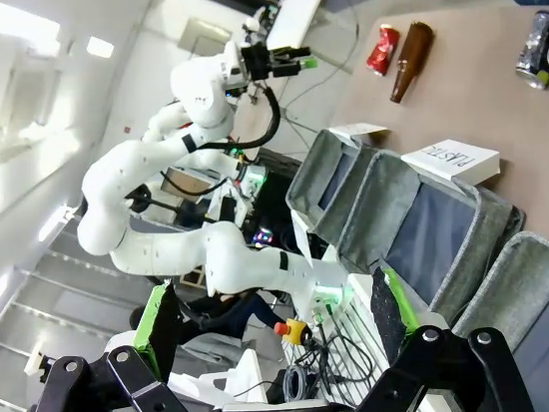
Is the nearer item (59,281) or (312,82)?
(312,82)

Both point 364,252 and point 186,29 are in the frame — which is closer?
point 364,252

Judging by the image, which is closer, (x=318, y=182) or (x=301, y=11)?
(x=318, y=182)

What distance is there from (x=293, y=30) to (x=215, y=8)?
11.534ft

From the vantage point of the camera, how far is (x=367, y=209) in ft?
2.177

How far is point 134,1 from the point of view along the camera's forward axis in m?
4.059

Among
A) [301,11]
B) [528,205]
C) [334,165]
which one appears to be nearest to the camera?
[528,205]

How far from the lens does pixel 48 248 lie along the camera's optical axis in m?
3.605

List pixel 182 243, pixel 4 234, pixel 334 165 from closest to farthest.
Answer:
1. pixel 182 243
2. pixel 334 165
3. pixel 4 234

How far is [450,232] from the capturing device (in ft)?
1.727

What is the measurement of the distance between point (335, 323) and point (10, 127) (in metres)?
2.653

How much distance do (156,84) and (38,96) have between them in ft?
8.851

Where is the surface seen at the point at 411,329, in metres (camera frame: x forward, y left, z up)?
(0.104, -0.043, -0.038)

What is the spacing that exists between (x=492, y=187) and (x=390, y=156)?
19.3 cm

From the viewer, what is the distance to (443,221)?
1.795 ft

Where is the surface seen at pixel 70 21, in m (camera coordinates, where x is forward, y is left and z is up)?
(2.581, 1.793, 1.637)

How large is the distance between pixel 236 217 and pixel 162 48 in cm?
397.6

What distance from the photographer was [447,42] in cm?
64.8

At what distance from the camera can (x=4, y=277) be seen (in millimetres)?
2680

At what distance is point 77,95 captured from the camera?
11.268 feet

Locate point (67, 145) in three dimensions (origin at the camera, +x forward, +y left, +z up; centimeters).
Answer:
(358.0, 230.3, 67.6)

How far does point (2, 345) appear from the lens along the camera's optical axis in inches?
86.77

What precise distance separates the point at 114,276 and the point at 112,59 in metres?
2.765
